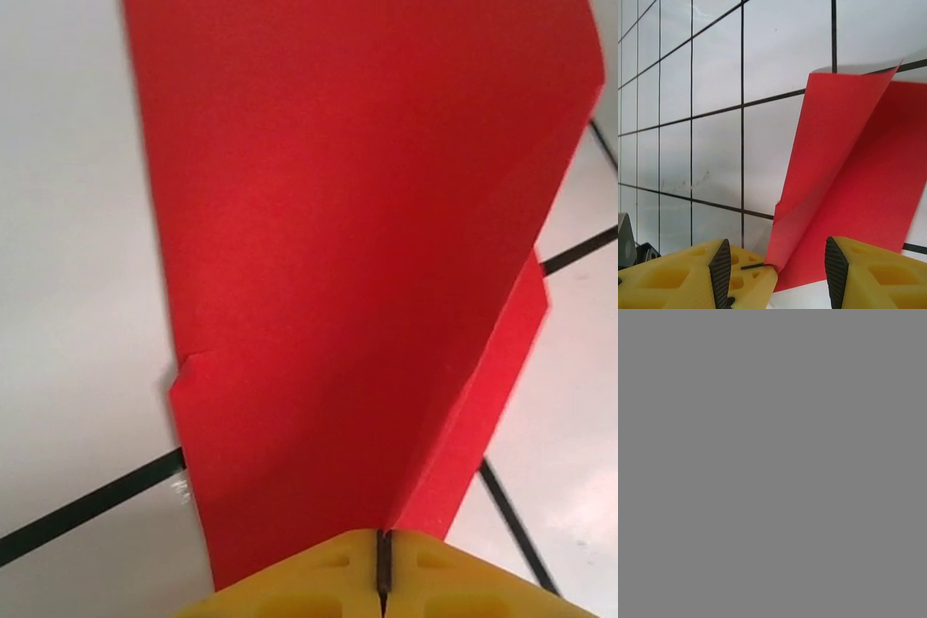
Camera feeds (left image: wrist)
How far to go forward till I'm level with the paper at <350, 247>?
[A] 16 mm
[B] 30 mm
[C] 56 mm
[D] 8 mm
C
